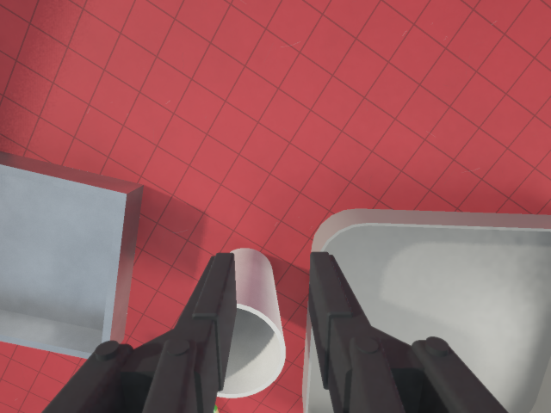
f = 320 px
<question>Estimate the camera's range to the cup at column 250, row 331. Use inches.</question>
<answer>~10.2 inches</answer>
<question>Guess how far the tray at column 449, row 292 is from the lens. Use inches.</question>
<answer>~11.8 inches</answer>
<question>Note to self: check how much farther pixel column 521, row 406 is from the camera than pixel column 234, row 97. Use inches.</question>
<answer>~3.1 inches</answer>
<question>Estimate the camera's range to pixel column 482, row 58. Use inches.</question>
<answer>~9.7 inches</answer>
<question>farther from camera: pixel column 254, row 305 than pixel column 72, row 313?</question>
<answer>no</answer>
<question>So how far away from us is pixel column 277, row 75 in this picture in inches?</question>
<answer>~10.0 inches</answer>
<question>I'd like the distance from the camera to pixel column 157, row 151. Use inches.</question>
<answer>~10.7 inches</answer>
